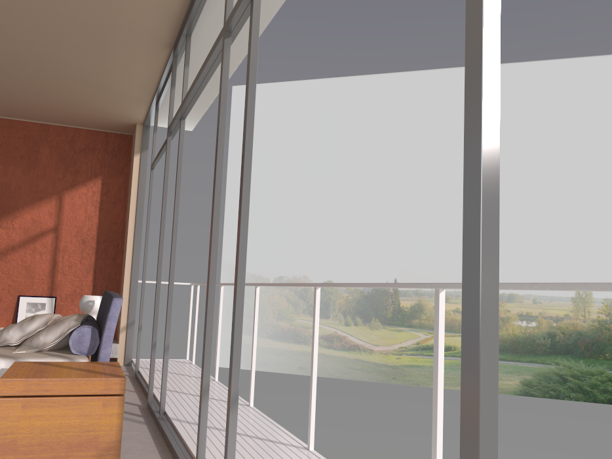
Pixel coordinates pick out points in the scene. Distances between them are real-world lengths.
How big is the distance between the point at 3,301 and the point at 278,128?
1925 centimetres

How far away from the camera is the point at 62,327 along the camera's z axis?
3749 mm

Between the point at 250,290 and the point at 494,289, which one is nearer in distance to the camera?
the point at 494,289

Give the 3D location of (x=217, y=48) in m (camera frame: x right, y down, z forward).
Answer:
(-0.50, -1.03, 3.29)

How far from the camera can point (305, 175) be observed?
2505 centimetres

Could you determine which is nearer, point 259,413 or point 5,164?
point 259,413

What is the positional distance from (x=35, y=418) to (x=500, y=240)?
21.4m

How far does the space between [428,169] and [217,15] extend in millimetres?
19674

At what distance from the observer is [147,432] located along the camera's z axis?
13.3ft

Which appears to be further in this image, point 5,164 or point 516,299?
point 516,299

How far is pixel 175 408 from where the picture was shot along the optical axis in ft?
14.9

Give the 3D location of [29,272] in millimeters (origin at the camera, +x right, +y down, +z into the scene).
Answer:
(-3642, 560, 7591)

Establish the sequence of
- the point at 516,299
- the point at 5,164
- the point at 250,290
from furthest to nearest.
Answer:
the point at 250,290 → the point at 516,299 → the point at 5,164

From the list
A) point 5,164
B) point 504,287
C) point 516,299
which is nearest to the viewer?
point 504,287

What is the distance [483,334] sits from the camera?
923mm

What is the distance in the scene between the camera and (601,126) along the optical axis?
70.8 feet

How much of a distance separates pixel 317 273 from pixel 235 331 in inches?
862

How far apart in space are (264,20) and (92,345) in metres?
2.78

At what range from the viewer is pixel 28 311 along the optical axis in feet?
24.6

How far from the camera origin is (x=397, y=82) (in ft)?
79.5

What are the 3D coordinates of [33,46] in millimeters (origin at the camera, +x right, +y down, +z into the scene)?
(-2501, -1685, 5286)

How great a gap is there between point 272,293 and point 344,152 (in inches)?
265

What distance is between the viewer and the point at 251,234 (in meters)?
25.5
